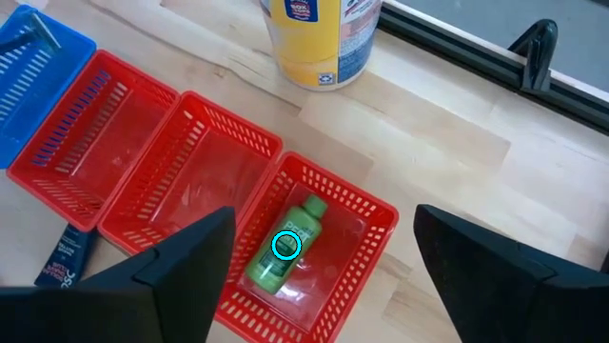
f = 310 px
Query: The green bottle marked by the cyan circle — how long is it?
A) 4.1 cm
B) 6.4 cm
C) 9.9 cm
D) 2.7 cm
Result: C) 9.9 cm
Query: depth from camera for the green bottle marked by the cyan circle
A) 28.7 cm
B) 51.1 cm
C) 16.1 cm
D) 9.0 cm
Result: A) 28.7 cm
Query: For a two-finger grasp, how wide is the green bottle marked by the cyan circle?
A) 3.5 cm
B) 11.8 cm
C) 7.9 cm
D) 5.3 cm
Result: A) 3.5 cm
